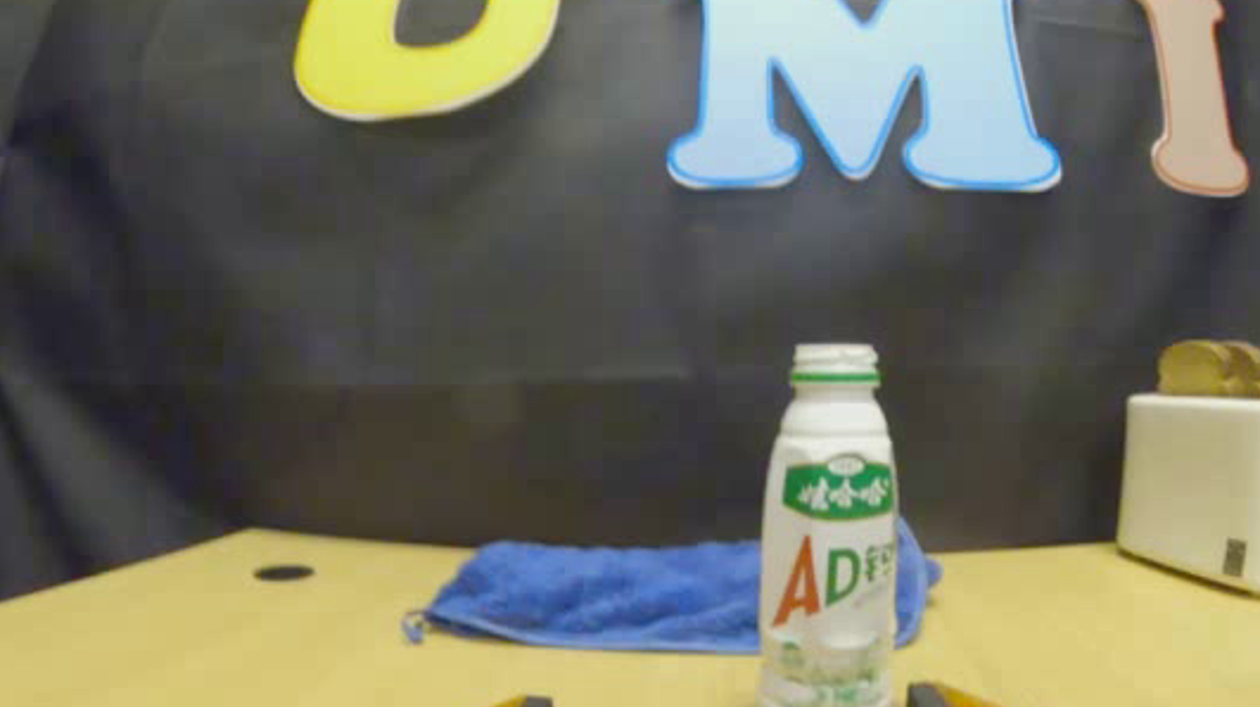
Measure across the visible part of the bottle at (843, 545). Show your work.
True size ≈ 5.8 cm
Opposite edges: (762, 543), (897, 547)
Size in the image = √((897 - 762)² + (547 - 543)²) = 135 px
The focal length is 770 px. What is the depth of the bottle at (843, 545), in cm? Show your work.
Depth = focal length × true size / size in the image = 770 × 5.8 / 135 = 33.1 cm
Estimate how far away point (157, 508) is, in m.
0.684
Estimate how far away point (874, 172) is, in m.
0.691
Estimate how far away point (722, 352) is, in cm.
69.9
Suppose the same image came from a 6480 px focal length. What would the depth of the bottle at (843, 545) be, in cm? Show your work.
Depth = focal length × true size / size in the image = 6480 × 5.8 / 135 = 278.4 cm
